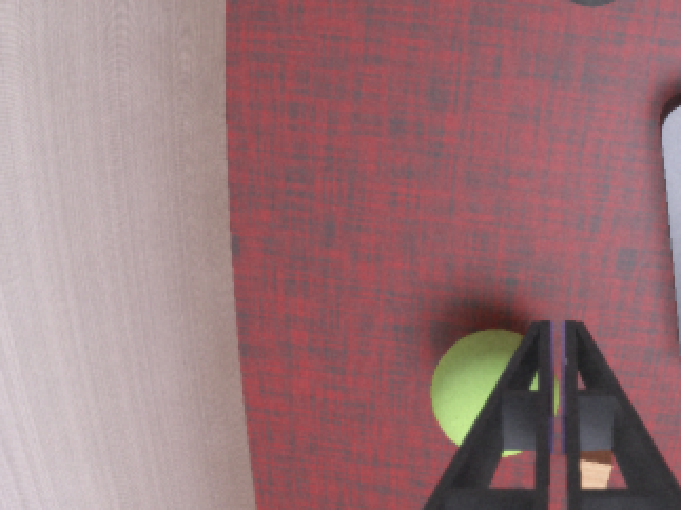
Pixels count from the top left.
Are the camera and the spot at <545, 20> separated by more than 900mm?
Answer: No
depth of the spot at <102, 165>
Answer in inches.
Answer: That's 28.9in.
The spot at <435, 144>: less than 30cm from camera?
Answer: No
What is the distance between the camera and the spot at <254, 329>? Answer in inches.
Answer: It's roughly 22.0in from the lens.
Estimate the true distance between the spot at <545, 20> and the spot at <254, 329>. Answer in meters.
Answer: Roughly 0.270m.
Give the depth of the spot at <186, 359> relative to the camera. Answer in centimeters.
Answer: Maybe 97.3cm.
